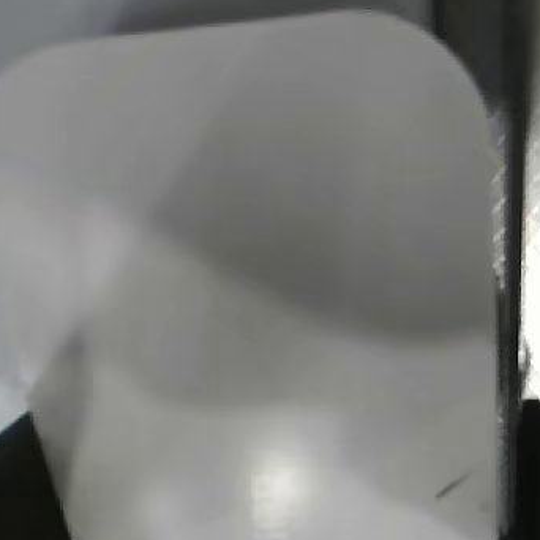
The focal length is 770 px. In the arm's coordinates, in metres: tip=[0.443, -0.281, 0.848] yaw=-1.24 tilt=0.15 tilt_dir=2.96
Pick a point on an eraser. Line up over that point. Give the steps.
Eraser: pixel (266, 386)
Spot straight below the gripper: (291, 454)
Offset right in the image ≈ -0.002 m
Offset up in the image ≈ 0.026 m
Image right, in the arm's axes = (cos(yaw), sin(yaw)) = (cos(-1.24), sin(-1.24)) = (0.325, -0.946)
Image up, in the arm's axes = (-sin(yaw), cos(yaw)) = (0.946, 0.325)
Move = offset right × image right + offset up × image up = -0.002 × (0.325, -0.946) + 0.026 × (0.946, 0.325) = (0.024, 0.010) m
Target = tip + move = (0.443, -0.281) + (0.024, 0.010) = (0.467, -0.271) m
Length of the move = √(0.024² + 0.010²) = 0.026 m
Lined up to begin with (within 0.02 m)? 0.026 ≥ 0.02, so no
